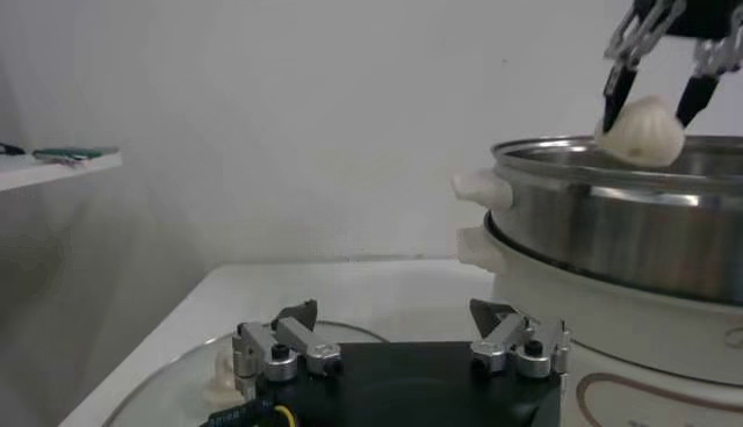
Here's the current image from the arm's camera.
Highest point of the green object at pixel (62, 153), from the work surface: 9 inches
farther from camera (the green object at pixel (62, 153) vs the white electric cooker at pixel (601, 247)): the green object
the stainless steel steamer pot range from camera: 9 inches
